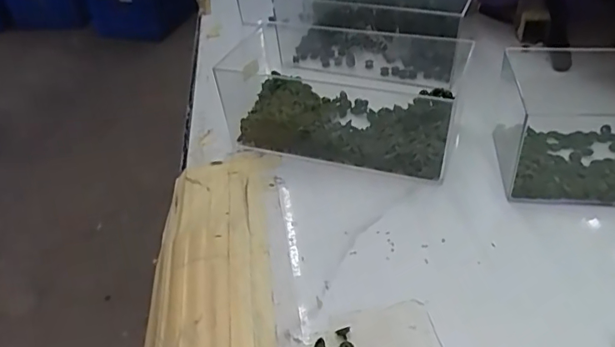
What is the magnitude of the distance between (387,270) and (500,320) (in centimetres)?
6.9

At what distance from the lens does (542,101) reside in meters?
0.424

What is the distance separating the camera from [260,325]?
0.281 metres

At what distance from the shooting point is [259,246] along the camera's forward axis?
328 mm

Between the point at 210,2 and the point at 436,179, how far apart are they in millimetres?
430

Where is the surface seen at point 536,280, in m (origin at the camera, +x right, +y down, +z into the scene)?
(0.131, 0.061, 0.291)

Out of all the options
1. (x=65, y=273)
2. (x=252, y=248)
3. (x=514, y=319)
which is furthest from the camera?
(x=65, y=273)

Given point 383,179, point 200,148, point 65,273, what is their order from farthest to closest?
point 65,273
point 200,148
point 383,179

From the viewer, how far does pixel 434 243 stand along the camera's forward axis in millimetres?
324

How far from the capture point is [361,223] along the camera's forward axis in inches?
13.30

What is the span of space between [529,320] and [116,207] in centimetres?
131.0

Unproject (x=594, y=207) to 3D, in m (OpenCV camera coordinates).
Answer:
(0.186, 0.022, 0.330)

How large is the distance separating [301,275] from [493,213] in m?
0.135

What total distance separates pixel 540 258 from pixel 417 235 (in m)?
0.073

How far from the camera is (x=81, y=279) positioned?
1.404m

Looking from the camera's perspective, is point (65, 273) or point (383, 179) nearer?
point (383, 179)

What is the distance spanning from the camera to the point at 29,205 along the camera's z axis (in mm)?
1467

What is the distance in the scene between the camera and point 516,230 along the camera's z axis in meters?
0.325

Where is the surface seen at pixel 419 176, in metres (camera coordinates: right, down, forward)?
(0.081, 0.002, 0.366)

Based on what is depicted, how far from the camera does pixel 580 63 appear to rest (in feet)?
1.506

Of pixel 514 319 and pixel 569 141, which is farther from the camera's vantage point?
pixel 569 141

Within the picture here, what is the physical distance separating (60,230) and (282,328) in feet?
4.372
